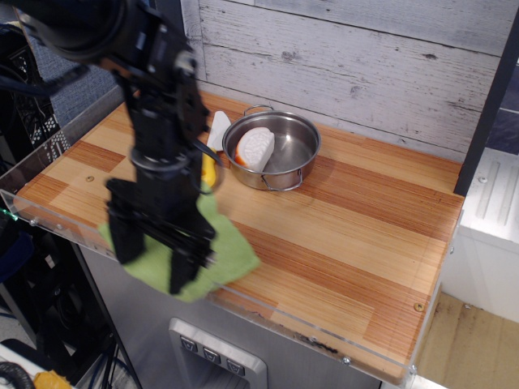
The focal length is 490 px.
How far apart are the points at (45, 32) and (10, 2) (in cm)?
2.4
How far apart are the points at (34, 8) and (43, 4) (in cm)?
1.1
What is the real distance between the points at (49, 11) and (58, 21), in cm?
1.1
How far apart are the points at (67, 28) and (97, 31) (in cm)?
1.5
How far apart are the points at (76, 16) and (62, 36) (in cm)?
2.3
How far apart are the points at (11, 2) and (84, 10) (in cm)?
2.8
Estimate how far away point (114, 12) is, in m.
0.213
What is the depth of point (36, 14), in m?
0.206
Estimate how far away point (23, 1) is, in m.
0.192
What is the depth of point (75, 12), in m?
0.199
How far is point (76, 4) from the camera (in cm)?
19.9
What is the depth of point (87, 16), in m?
0.206
